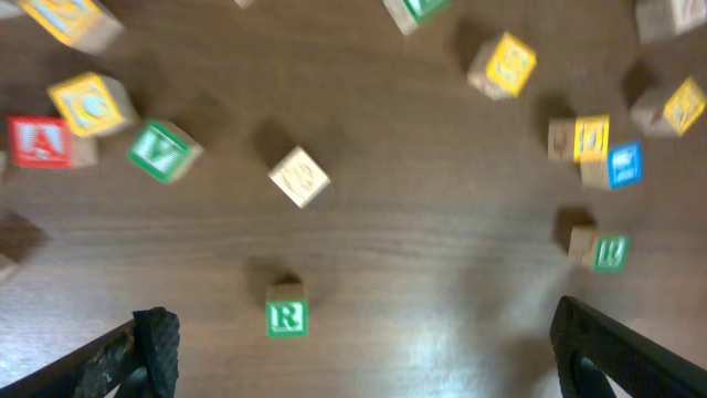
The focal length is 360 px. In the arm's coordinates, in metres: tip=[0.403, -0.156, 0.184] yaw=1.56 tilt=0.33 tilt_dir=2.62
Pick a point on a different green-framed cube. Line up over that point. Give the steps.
Different green-framed cube: pixel (166, 150)
Where the gripper would land: (312, 199)
Error right in the picture ≈ -0.096 m
Error up in the picture ≈ 0.039 m
Picture right, in the arm's axes = (cos(yaw), sin(yaw)) = (cos(1.56), sin(1.56)) = (0.011, 1.000)
Picture up, in the arm's axes = (-sin(yaw), cos(yaw)) = (-1.000, 0.011)
Move = error right × picture right + error up × picture up = -0.096 × (0.011, 1.000) + 0.039 × (-1.000, 0.011) = (-0.040, -0.096) m
Target = tip + move = (0.403, -0.156) + (-0.040, -0.096) = (0.363, -0.252) m
Length of the move = √((-0.040)² + (-0.096)²) = 0.104 m
Lined up to begin with (within 0.02 m)? 0.104 ≥ 0.02, so no
